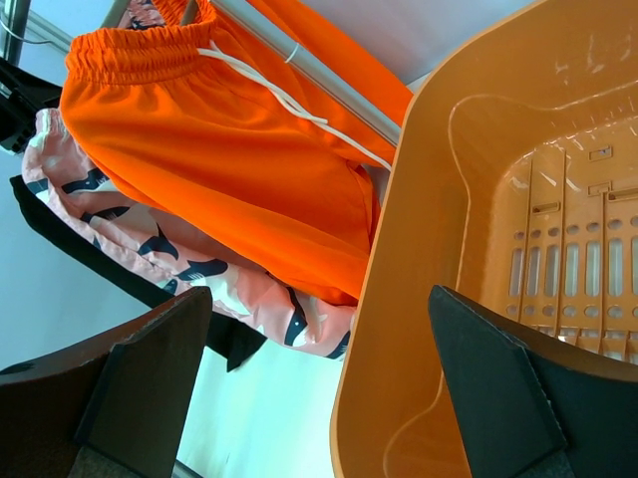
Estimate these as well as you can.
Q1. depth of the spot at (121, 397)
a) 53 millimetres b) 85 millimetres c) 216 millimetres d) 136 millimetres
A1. b) 85 millimetres

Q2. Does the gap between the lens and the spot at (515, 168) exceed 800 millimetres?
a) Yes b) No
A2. b) No

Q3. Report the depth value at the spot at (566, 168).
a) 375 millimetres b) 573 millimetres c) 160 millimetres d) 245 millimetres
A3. a) 375 millimetres

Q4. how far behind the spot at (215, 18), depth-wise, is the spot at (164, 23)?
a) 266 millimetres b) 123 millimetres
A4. b) 123 millimetres

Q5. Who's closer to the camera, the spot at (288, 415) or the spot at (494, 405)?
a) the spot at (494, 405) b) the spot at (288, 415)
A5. a) the spot at (494, 405)

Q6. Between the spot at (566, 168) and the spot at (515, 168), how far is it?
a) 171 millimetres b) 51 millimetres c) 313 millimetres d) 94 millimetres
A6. b) 51 millimetres

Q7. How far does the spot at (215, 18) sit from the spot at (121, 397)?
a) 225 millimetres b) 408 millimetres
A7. b) 408 millimetres

